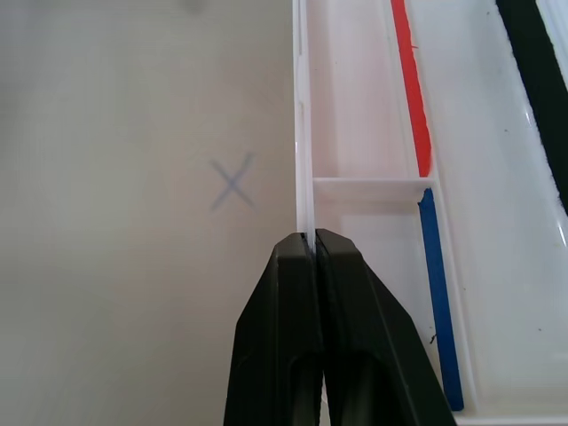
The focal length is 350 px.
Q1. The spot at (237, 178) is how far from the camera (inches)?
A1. 5.9

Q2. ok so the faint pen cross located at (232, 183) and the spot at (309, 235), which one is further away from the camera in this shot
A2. faint pen cross located at (232, 183)

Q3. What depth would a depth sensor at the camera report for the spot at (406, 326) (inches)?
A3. 2.5

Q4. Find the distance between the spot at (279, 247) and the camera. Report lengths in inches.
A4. 3.3

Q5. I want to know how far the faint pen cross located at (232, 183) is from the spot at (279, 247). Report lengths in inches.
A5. 2.8

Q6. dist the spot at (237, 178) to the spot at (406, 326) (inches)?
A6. 4.0

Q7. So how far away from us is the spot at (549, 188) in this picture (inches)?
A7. 4.8

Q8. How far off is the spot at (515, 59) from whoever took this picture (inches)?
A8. 5.3

